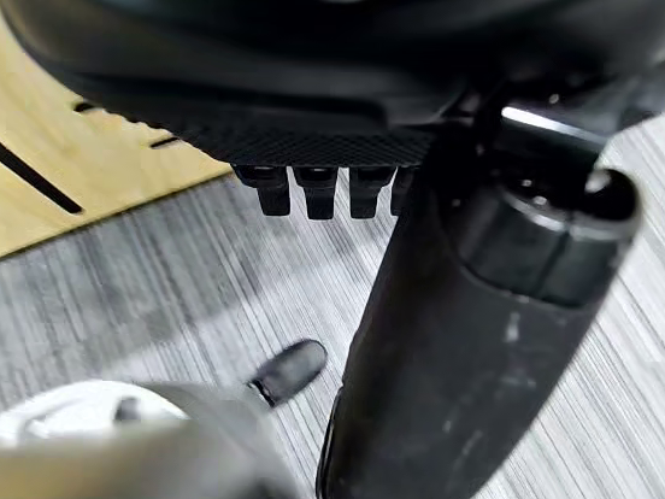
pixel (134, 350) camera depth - 587 mm
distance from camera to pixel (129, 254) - 631 mm
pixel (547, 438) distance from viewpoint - 600 mm
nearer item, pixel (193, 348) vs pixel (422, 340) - pixel (422, 340)
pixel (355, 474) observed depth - 76 mm
